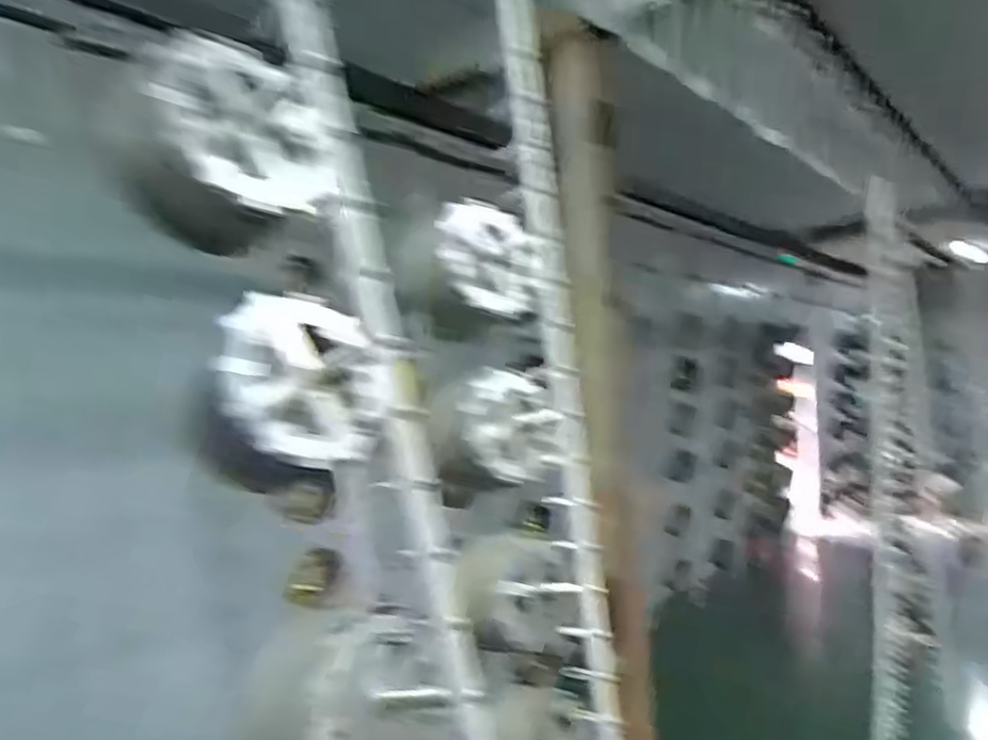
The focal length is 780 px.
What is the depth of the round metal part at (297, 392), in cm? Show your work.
Edges: (261, 292), (261, 492)
Actual size ≈ 14.2 cm
Size in the image = 492 - 292 = 200 px
Depth = focal length × actual size / size in the image = 780 × 14.2 / 200 = 55.4 cm
